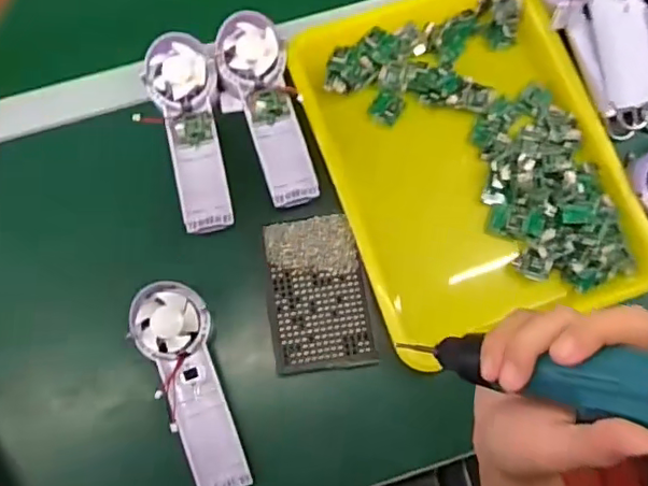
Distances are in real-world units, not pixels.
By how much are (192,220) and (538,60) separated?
360mm

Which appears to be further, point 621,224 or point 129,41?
point 129,41

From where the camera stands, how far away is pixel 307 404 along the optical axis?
584mm

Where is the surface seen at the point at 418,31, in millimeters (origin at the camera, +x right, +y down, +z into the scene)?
(91, -204, 594)

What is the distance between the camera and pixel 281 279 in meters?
0.538

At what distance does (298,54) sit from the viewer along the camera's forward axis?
57.6cm

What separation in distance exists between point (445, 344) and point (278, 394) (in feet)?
0.781

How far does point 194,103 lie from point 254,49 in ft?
0.241

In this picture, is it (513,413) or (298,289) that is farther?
(298,289)

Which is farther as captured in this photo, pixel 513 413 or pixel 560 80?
pixel 560 80

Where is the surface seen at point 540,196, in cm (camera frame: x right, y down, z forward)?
(19.3, -4.2, 54.9)

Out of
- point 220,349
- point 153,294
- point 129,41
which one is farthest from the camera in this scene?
point 129,41

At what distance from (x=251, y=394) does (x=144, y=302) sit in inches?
5.44

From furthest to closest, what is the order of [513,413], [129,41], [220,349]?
[129,41]
[220,349]
[513,413]

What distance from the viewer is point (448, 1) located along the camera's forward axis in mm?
596

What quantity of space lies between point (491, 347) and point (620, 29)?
1.207 ft

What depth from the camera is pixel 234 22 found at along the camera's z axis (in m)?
0.557

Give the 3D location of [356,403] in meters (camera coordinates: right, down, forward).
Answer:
(0.031, 0.154, 0.589)

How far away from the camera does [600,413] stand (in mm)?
282

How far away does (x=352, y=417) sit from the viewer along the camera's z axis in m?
0.588

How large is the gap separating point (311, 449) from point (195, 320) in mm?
177

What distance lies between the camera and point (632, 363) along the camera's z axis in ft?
0.922

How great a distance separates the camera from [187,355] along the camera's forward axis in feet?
1.682
